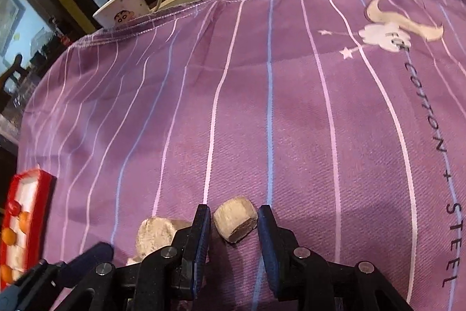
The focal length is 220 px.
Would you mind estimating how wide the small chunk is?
roughly 25 mm

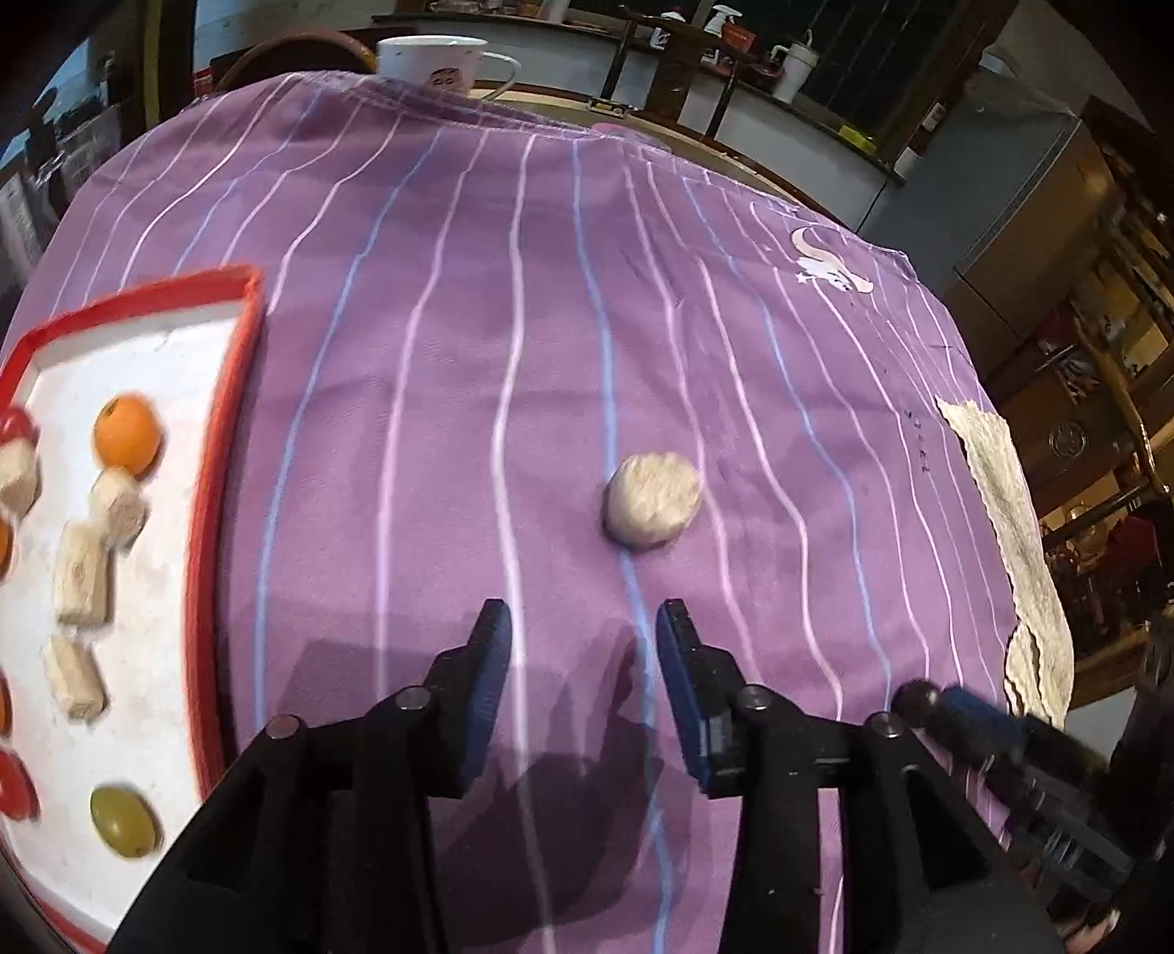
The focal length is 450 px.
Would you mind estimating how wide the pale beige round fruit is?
roughly 34 mm

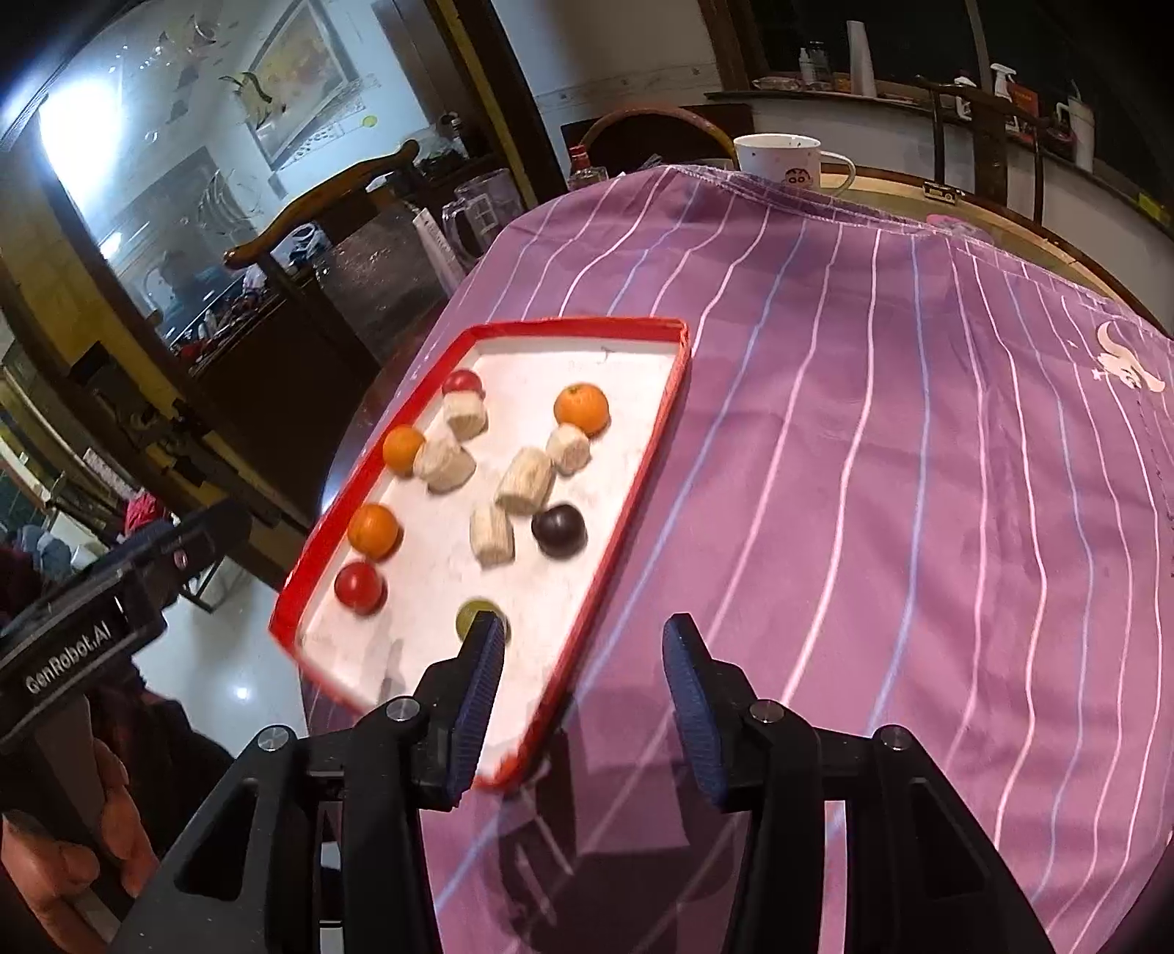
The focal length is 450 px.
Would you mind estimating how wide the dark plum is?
roughly 27 mm

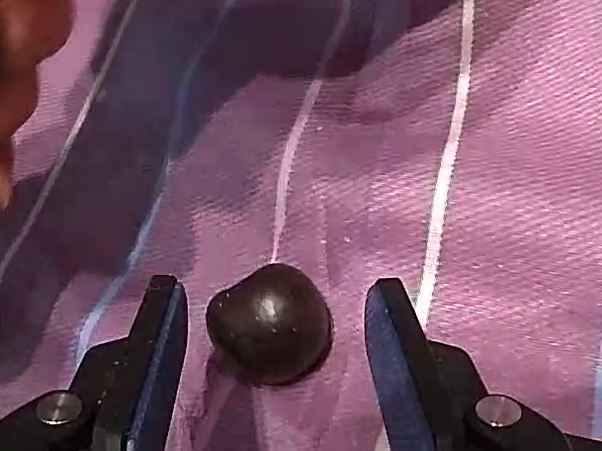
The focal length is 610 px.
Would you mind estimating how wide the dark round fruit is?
roughly 27 mm

